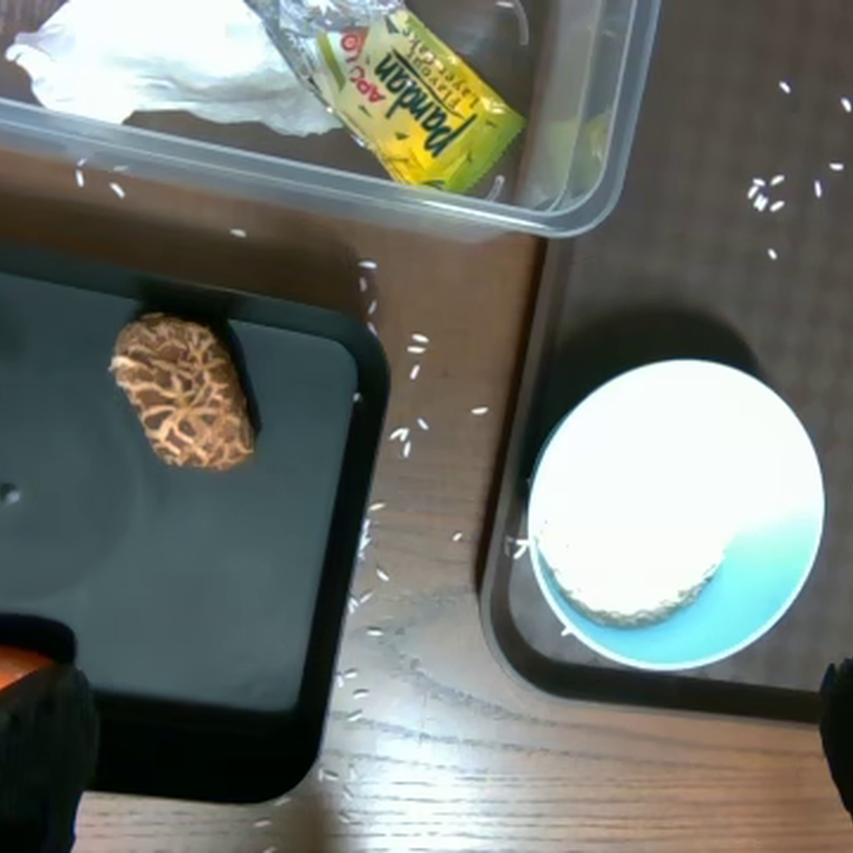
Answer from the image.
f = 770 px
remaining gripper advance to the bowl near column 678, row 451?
About 0.215 metres
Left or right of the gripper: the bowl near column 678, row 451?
Right
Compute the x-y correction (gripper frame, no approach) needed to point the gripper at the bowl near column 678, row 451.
Right: 0.092 metres, down: 0.079 metres
